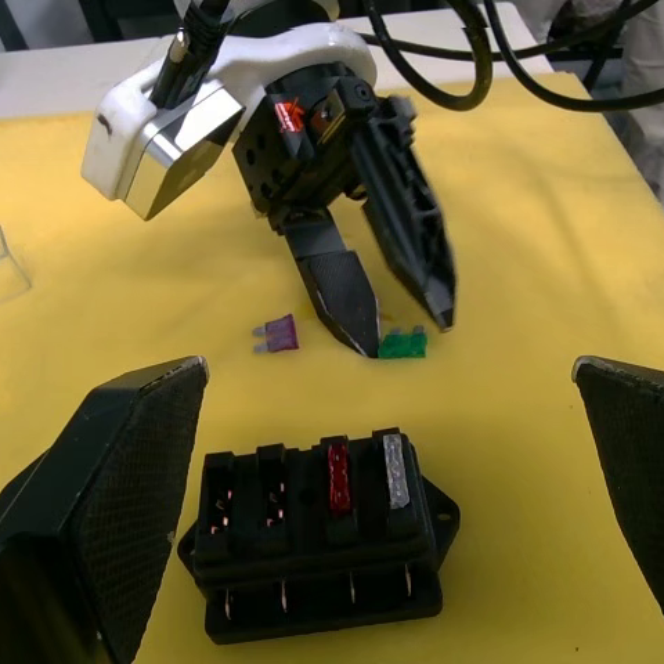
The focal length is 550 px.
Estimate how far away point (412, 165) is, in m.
0.192
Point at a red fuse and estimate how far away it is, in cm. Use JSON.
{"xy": [339, 476], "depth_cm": 14.8}
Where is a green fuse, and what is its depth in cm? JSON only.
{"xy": [401, 345], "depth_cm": 21.7}
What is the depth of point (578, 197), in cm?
27.5
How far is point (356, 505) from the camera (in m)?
0.146
